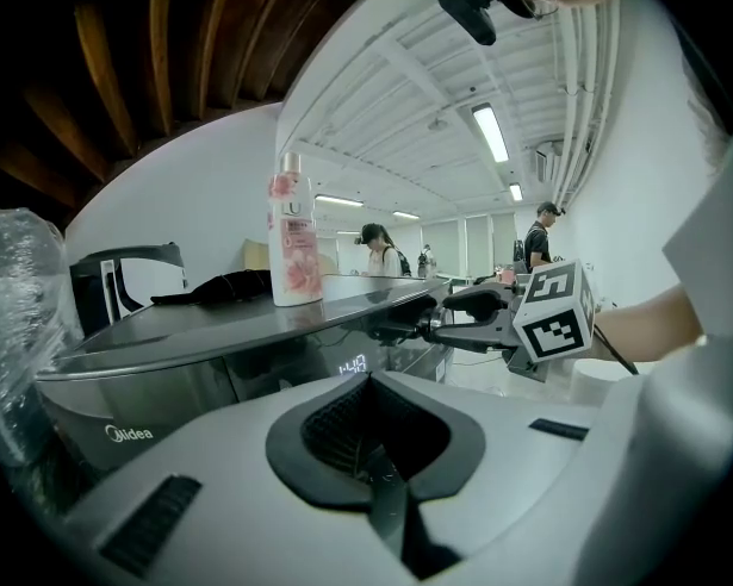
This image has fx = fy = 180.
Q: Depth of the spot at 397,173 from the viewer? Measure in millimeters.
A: 3019
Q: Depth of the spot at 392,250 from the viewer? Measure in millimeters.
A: 1670
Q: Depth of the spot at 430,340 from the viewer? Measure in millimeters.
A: 249
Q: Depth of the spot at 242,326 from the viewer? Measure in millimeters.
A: 145
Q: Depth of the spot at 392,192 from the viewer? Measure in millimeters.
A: 3868
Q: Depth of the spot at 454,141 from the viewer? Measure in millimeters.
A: 1914
